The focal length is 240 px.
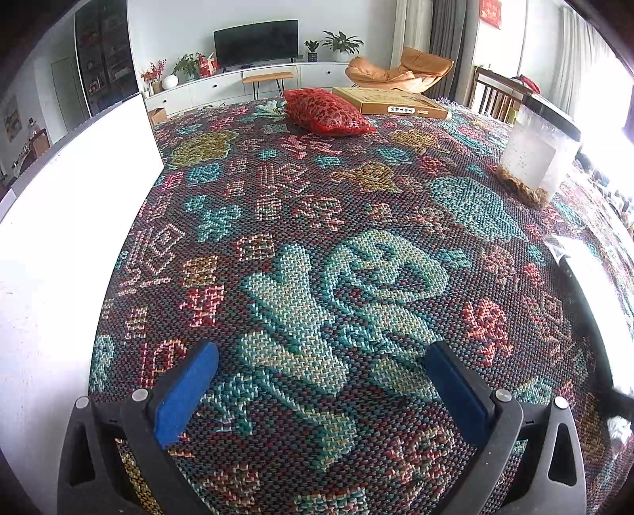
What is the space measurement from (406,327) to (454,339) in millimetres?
30

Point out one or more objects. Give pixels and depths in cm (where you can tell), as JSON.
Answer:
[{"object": "orange lounge chair", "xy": [400, 73], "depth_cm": 129.3}, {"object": "flat television", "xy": [256, 42]}, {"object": "long white cabinet", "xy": [228, 86], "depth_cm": 186.7}]

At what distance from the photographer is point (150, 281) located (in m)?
0.14

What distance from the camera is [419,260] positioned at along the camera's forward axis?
0.486 ft

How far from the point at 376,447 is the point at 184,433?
90mm

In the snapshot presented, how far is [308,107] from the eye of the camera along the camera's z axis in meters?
0.23

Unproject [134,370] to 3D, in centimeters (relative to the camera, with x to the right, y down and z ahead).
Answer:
(-10.5, 5.5, 10.0)

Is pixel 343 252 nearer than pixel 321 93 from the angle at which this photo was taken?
Yes

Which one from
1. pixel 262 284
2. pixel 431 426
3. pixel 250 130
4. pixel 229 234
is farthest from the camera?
pixel 250 130

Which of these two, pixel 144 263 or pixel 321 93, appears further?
pixel 321 93

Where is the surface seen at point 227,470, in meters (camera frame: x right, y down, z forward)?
(-0.042, 0.088, 0.076)

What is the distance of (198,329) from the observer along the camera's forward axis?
118mm

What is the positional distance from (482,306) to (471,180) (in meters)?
0.16

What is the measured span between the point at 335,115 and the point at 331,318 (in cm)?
21.3

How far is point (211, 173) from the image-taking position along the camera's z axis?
20.9cm

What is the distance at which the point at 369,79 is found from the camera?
139.9cm

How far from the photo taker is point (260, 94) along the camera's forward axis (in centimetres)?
201.8

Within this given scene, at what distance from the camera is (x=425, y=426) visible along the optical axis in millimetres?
90
